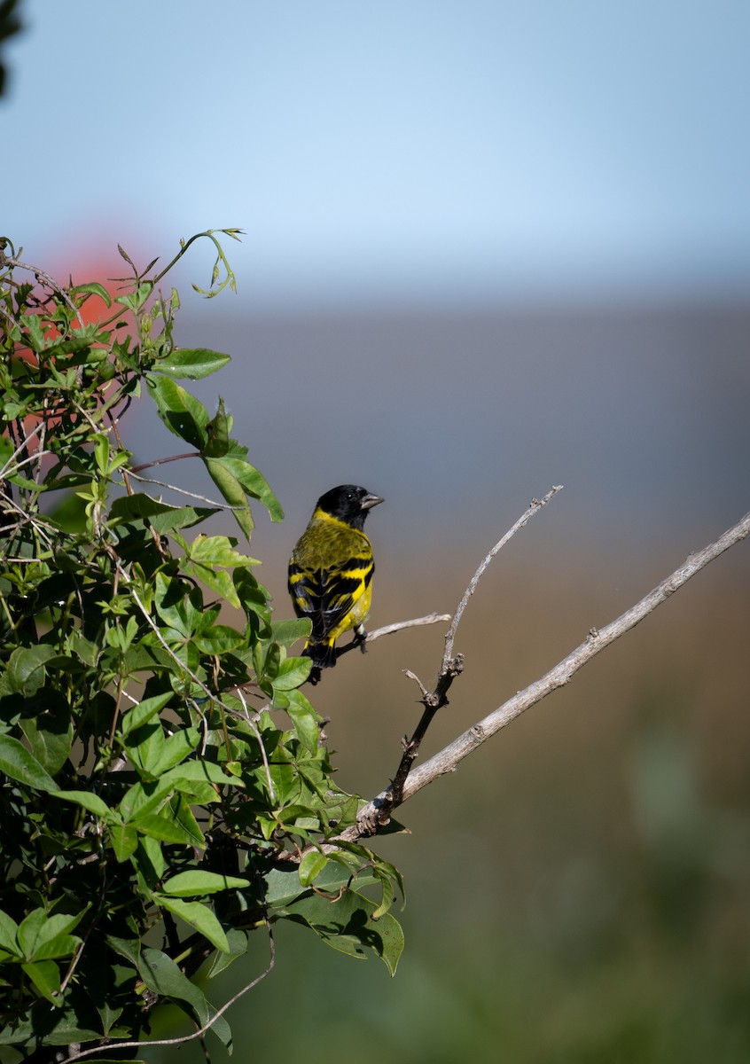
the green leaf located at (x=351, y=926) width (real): 0.030 meters
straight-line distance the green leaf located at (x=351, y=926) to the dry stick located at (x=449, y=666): 0.140 meters
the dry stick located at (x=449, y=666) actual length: 0.192 meters
